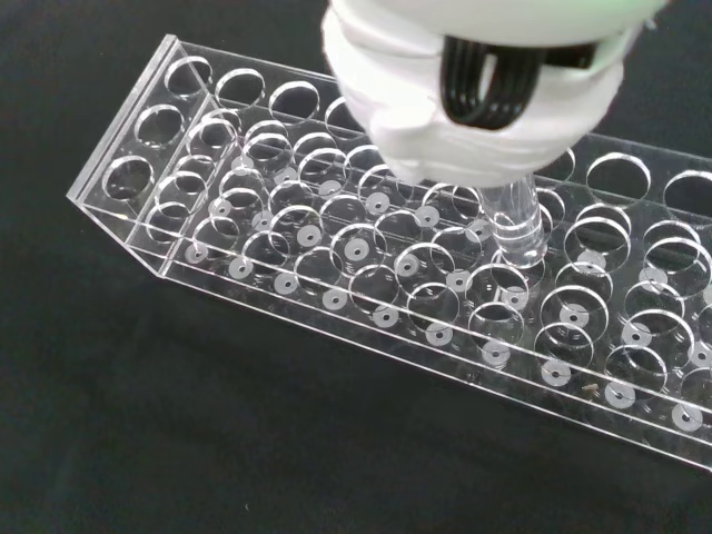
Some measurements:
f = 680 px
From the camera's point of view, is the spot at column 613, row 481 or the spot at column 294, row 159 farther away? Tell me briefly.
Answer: The spot at column 294, row 159 is the farther one.
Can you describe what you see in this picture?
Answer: A white gripper with a black ribbed part is over a clear plastic rack with rows of round holes, with a clear tube below the gripper, against a black background.
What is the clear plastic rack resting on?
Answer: The rack is resting on a black surface.
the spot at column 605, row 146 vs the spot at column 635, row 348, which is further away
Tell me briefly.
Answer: The spot at column 635, row 348 is more distant.
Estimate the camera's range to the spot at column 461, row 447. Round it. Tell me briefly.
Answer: I'd say 10 in.
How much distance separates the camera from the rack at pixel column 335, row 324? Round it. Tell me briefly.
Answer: 11 in.
